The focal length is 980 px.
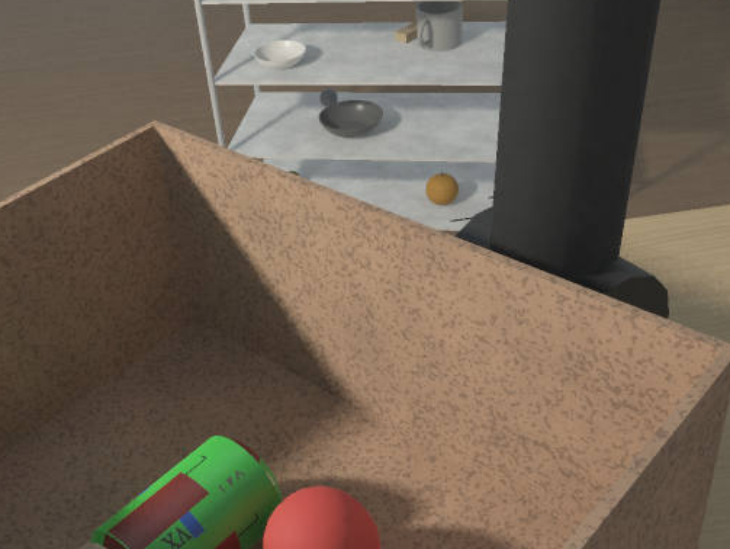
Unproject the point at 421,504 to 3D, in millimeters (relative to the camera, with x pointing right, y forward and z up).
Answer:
(34, 591, -138)

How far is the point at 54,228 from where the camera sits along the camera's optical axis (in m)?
0.615

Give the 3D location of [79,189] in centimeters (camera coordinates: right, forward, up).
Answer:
(-18.3, 61.9, 5.4)

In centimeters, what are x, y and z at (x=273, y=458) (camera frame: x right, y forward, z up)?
(-5.9, 62.8, -11.8)

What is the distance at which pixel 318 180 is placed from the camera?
2.231 m

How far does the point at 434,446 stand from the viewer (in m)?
0.623

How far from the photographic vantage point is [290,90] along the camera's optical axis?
2.629 m

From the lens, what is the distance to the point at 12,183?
7.628 feet

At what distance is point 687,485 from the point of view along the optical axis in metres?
0.453

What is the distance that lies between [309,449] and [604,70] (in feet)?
0.996

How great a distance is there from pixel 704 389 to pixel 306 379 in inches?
12.72

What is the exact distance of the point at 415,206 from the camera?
2.116 meters

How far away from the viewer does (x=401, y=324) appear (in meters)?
0.582

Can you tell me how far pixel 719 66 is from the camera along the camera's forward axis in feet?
8.431
